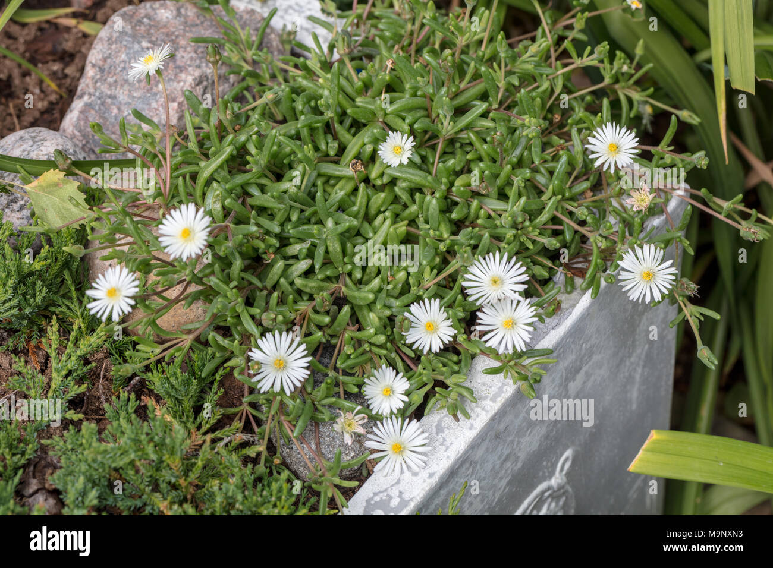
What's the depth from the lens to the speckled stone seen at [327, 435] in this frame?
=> Somewhere near 35.1 cm.
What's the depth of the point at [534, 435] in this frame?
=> Somewhere near 36.7 cm.
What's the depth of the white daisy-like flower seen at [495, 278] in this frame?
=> Somewhere near 33.3 cm.
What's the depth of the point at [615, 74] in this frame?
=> Somewhere near 39.4 cm.
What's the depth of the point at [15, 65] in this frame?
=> Somewhere near 48.7 cm.
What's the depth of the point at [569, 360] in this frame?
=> Somewhere near 36.5 cm.
